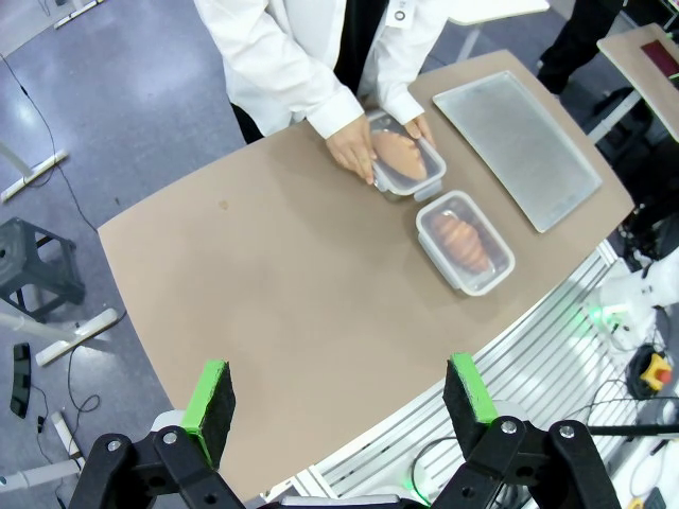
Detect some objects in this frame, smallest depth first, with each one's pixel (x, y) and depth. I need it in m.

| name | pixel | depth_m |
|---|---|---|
| croissant | [460, 240] | 0.698 |
| croissant | [399, 152] | 0.716 |
| white rectangular tray | [522, 144] | 0.845 |
| gray plastic stool | [20, 265] | 1.003 |

